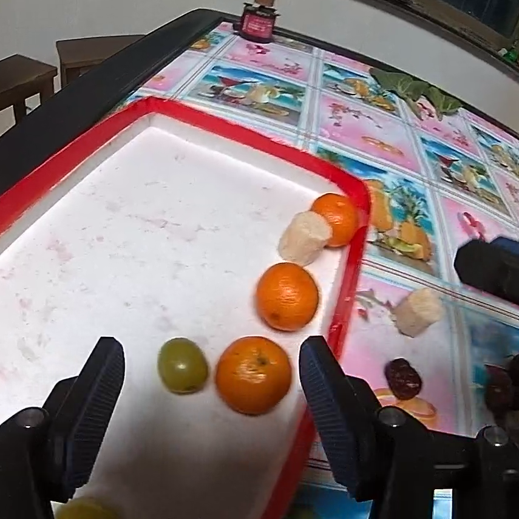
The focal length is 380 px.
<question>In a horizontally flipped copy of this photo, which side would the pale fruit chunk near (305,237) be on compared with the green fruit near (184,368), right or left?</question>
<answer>left</answer>
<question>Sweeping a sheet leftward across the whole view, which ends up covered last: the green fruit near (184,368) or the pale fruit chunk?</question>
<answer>the green fruit</answer>
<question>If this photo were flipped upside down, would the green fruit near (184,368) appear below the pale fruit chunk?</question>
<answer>no</answer>
